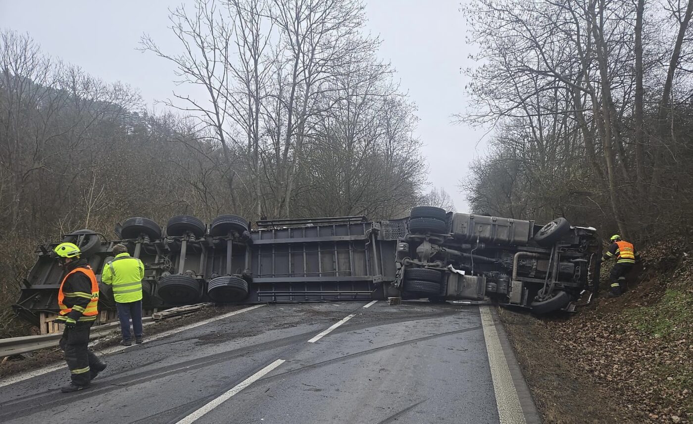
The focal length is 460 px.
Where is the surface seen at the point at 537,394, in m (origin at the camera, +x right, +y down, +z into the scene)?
(1.92, 1.83, 4.62)

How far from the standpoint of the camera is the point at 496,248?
1106 cm

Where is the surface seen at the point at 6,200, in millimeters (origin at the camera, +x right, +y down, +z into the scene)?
(-12085, -414, 16344)

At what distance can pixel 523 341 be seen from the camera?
281 inches

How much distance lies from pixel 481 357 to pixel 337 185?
2092 cm

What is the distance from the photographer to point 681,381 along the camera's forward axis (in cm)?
542

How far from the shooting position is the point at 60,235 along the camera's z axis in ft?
49.1

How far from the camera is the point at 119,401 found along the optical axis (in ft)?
14.8

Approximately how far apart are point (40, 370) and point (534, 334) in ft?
24.7

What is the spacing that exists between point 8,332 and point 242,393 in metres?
7.60

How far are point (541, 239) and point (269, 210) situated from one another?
49.2 ft

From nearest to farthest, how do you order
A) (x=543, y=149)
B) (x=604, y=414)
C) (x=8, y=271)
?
(x=604, y=414) < (x=8, y=271) < (x=543, y=149)

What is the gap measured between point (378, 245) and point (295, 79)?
11582mm

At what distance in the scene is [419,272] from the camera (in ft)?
34.7

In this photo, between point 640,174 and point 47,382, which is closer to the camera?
point 47,382

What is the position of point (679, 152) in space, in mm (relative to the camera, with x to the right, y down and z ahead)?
(7311, -1310, 10094)

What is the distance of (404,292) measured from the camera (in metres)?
10.9

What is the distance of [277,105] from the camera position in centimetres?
2097

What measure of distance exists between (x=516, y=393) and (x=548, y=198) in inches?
658

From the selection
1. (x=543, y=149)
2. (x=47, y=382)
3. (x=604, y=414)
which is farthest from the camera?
(x=543, y=149)

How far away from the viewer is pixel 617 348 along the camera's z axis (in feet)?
24.1

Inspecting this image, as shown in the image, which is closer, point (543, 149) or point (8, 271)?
point (8, 271)
